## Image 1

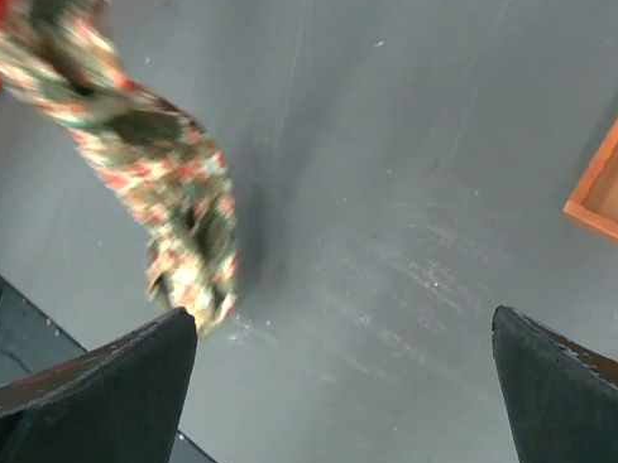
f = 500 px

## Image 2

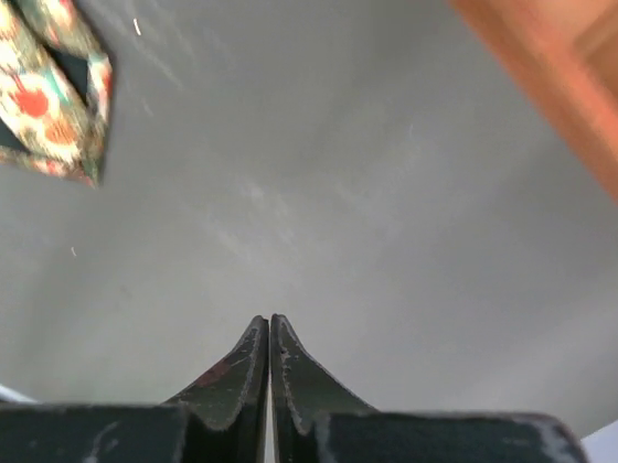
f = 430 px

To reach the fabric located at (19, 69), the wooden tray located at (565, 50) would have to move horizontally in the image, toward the left.
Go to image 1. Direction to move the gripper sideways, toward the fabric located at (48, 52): left.
